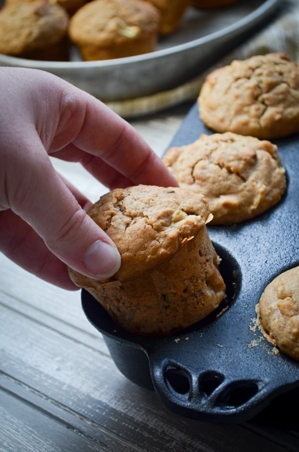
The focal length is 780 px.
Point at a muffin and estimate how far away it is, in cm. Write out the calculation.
Location: (157, 260)
Opposite edges: (146, 186), (167, 335)
Size in pixels = sqrt((167 - 146)**2 + (335 - 186)**2) = 150 px
Real size ~ 6.8 cm
Depth = focal length * real size / size in pixels = 780 * 6.8 / 150 = 35.4 cm
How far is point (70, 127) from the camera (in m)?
0.377
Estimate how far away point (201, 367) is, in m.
0.336
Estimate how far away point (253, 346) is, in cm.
34.3
